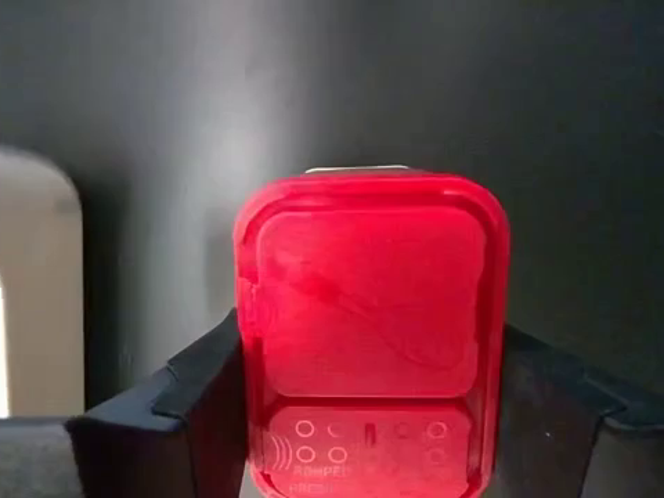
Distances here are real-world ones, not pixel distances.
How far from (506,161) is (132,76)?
0.519 feet

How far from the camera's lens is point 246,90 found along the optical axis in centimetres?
18.2

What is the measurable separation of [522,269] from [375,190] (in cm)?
14.5

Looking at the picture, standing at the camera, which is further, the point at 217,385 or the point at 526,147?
the point at 526,147

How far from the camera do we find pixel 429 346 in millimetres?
77

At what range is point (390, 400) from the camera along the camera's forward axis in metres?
0.080

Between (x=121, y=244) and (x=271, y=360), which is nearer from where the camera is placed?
(x=271, y=360)

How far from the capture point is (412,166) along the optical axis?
7.41 inches

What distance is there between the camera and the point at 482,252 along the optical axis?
0.074 meters

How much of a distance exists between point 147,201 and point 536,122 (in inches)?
6.51

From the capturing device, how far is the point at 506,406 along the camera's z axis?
82 millimetres

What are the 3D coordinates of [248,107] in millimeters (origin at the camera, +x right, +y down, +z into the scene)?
(-34, -58, 183)

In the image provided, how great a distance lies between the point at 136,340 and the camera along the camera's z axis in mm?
194

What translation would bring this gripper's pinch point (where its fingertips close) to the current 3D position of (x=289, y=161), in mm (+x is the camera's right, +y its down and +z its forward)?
(-23, -57, 76)

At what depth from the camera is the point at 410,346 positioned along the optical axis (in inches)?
3.05

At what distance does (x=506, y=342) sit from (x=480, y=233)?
0.024 meters

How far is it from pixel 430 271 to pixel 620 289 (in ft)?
0.545

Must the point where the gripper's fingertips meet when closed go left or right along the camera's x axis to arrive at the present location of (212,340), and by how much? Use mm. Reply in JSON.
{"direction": "left", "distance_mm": 28}

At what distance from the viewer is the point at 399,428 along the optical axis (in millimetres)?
81

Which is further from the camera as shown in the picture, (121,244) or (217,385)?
(121,244)

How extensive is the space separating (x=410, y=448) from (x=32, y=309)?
136mm

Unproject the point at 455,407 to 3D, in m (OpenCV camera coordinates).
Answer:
(0.022, 0.028, 0.080)

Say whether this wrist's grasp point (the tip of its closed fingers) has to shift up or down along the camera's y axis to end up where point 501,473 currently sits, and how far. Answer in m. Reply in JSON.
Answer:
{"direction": "down", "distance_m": 0.022}

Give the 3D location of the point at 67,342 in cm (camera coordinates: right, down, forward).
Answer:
(-10.4, 3.7, 17.1)

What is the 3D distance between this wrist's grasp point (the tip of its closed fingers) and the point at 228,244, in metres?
0.097
